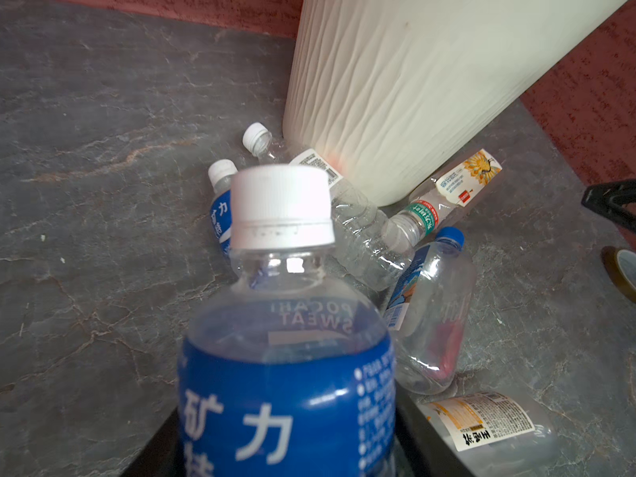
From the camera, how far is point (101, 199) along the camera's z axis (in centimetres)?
25.7

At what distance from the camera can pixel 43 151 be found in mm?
257

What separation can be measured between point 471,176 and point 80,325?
0.446 m

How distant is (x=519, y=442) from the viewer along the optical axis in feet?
0.771

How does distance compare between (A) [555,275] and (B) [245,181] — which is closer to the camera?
(B) [245,181]

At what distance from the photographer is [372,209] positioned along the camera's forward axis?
28.8cm

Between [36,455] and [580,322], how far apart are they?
0.605 meters

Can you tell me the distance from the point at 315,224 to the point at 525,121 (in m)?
0.758

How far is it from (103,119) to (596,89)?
90.3 cm

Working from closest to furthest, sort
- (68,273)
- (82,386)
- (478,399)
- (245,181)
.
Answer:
1. (245,181)
2. (82,386)
3. (68,273)
4. (478,399)

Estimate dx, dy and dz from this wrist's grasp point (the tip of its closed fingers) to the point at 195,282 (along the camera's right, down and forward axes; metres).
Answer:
(-0.111, -0.010, 0.160)

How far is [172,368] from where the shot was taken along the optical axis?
218 mm

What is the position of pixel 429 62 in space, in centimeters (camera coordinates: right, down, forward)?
(8.1, -12.1, 20.5)

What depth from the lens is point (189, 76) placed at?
14.57 inches

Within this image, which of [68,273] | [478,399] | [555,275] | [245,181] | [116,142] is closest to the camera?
[245,181]

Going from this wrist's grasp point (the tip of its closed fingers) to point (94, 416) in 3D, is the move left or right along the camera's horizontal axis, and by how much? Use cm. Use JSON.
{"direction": "left", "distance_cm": 15.9}

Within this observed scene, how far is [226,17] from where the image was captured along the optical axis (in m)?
0.462

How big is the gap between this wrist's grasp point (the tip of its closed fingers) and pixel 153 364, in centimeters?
18.4

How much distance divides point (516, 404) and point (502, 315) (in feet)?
0.435

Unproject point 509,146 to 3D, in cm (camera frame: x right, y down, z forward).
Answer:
(37.4, -17.1, 56.5)

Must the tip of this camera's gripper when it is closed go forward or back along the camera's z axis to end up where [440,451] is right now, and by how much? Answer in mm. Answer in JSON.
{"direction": "back", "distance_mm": 35}

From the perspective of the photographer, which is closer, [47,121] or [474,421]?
[474,421]

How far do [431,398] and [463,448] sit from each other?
6.9 cm

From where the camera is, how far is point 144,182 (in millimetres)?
280

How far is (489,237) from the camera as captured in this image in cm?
42.4

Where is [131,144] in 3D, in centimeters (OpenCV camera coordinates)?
(-21.9, -10.3, 29.5)

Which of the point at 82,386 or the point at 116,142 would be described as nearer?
the point at 82,386
